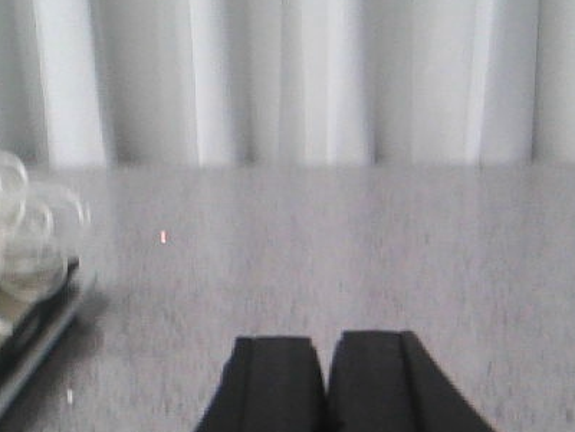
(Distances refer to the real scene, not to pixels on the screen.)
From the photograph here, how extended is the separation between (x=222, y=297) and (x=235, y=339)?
2.26 inches

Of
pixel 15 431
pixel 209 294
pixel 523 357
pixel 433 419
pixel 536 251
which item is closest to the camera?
pixel 433 419

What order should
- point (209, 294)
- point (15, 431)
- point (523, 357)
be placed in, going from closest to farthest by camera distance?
1. point (15, 431)
2. point (523, 357)
3. point (209, 294)

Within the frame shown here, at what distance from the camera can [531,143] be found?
0.71 meters

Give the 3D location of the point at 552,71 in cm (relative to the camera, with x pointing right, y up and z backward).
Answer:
(26.4, 14.4, -69.6)

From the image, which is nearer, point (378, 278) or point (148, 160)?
point (378, 278)

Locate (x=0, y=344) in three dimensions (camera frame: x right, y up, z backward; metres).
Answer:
(-0.121, -0.054, -0.308)

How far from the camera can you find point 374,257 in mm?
479

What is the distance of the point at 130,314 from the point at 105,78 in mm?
363

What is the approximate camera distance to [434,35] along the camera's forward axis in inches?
27.25

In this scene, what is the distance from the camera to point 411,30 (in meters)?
0.69

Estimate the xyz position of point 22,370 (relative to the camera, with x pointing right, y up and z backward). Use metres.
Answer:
(-0.115, -0.067, -0.315)

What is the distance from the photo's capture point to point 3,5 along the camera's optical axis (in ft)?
2.34

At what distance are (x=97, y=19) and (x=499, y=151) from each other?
0.42 metres

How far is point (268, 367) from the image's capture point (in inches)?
3.89

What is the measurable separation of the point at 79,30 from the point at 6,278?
1.250 ft

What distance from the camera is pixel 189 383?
339 mm

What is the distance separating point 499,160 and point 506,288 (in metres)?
0.31

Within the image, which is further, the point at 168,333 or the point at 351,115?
the point at 351,115

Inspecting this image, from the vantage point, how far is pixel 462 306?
1.328 feet

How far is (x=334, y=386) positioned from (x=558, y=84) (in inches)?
26.57

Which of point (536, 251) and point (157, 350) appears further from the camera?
point (536, 251)

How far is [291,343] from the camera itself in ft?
0.34
